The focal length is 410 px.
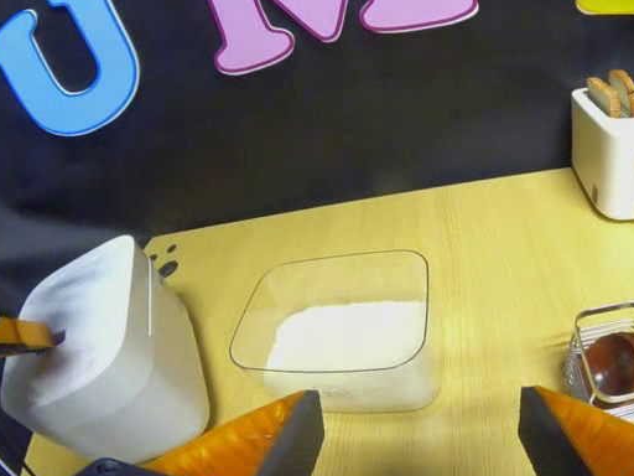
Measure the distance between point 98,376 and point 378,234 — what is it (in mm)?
482

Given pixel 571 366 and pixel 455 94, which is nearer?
pixel 571 366

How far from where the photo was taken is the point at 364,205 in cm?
73.2

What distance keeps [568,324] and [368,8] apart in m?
0.497

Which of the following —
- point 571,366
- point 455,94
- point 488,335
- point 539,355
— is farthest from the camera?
point 455,94

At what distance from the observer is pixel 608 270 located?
1.319ft

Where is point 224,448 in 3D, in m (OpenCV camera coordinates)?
(-0.032, 0.072, 0.106)

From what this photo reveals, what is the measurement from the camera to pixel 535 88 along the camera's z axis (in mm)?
507

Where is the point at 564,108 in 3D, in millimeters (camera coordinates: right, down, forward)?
(390, -243, 526)

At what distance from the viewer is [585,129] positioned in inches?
19.11

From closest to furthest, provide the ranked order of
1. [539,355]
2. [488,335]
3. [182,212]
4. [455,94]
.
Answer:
[539,355]
[488,335]
[455,94]
[182,212]

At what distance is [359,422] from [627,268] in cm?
38.8

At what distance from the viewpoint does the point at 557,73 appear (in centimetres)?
47.8

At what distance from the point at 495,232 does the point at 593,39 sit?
37.9 cm

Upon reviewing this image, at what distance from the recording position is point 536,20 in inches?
16.21

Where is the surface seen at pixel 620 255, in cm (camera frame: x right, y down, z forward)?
(39.0, 3.0, 41.0)

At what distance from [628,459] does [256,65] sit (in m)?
0.579

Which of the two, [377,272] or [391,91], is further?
[391,91]

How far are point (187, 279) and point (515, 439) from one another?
0.617 metres

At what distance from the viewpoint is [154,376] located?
34.2cm

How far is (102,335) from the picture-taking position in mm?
328

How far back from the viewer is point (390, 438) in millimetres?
346
